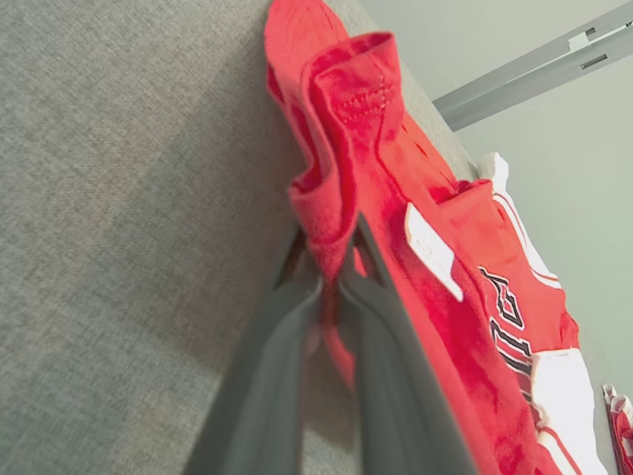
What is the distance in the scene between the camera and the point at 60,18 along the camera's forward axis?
0.427 feet

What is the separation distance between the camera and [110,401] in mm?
118

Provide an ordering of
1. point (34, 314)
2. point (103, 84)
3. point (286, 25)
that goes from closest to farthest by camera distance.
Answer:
point (34, 314) → point (103, 84) → point (286, 25)

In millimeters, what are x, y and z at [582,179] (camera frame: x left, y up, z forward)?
(-464, 102, 760)

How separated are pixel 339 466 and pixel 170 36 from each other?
172 mm

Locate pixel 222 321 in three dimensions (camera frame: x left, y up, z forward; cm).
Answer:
(3.1, -2.7, 14.7)

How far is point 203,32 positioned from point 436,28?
55.5 centimetres

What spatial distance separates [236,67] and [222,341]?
0.112 m

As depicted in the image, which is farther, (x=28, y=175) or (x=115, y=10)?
(x=115, y=10)

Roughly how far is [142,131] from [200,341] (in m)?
0.070

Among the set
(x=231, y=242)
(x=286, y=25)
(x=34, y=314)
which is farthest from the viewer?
(x=286, y=25)

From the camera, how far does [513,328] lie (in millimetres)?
303

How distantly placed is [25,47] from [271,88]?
3.80 inches

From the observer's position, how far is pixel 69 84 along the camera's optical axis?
0.418ft

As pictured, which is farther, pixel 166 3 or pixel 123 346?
pixel 166 3

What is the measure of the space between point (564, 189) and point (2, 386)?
862 millimetres

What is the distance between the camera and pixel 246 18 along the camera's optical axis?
0.651 feet

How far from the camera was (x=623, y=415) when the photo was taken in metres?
0.477

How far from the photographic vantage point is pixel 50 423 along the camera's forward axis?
0.108 metres

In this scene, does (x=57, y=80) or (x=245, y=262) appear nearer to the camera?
(x=57, y=80)

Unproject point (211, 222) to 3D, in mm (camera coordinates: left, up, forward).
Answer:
(36, 6, 153)

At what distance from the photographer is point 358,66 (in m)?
0.140

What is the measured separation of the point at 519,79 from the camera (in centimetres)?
66.0
